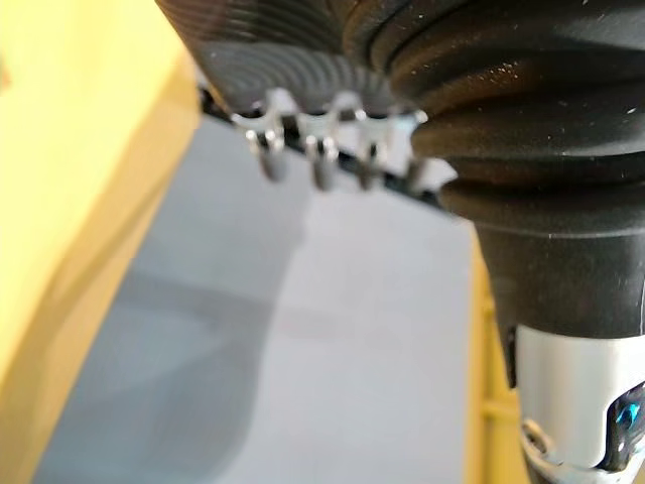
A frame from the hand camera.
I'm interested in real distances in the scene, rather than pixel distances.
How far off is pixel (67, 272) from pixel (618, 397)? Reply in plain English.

I get 37.6 centimetres.

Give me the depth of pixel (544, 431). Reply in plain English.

Around 9.3 centimetres.

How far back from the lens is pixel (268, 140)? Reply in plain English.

13.9 centimetres, roughly.

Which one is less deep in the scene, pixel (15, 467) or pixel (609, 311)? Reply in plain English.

Pixel (609, 311), it seems.

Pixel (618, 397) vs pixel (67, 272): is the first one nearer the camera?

yes

